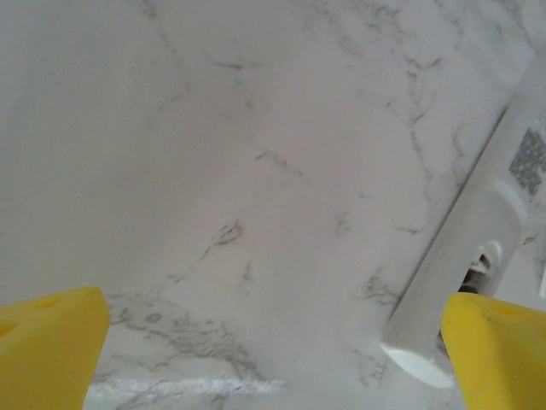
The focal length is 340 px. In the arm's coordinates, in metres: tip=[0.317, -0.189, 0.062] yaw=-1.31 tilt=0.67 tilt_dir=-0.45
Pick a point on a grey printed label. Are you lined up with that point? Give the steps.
Grey printed label: at (530, 158)
Going straight down, the gripper lands at: (219, 270)
Gap right in the image ≈ 0.189 m
Gap up in the image ≈ 0.056 m
Image right, in the arm's axes = (cos(yaw), sin(yaw)) = (cos(-1.31), sin(-1.31)) = (0.258, -0.966)
Image up, in the arm's axes = (-sin(yaw), cos(yaw)) = (0.966, 0.258)
Move = gap right × image right + gap up × image up = 0.189 × (0.258, -0.966) + 0.056 × (0.966, 0.258) = (0.103, -0.168) m
Target = tip + move = (0.317, -0.189) + (0.103, -0.168) = (0.420, -0.357) m
Distance to move = √(0.103² + (-0.168)²) = 0.197 m
Lined up (within 0.02 m)? 0.197 ≥ 0.02, so no
